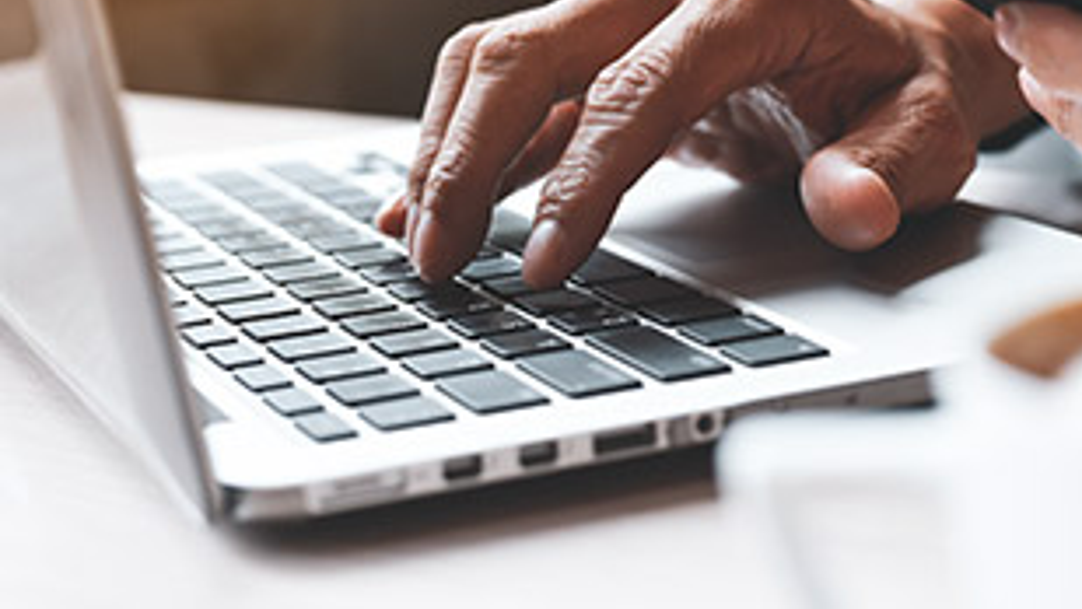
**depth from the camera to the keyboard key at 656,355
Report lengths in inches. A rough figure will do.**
31 inches.

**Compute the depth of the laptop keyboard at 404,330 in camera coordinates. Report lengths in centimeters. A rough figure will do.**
83 centimeters.

